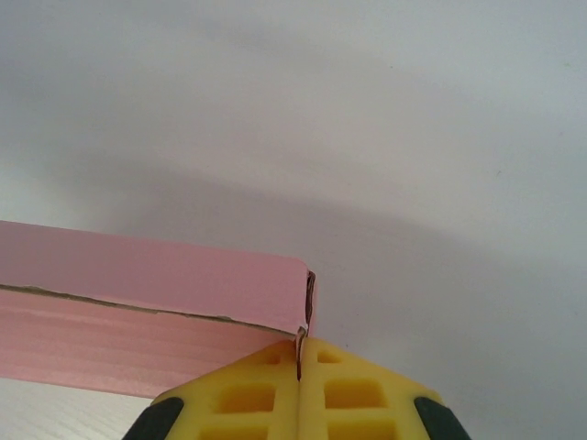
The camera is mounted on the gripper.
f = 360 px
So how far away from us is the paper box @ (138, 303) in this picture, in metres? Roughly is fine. 0.08 metres
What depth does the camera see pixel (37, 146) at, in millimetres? 235 millimetres
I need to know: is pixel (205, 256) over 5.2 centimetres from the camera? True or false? true
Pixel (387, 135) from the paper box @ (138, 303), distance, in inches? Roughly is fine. 8 inches
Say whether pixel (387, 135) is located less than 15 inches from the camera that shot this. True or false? true
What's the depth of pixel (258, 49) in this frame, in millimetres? 258 millimetres
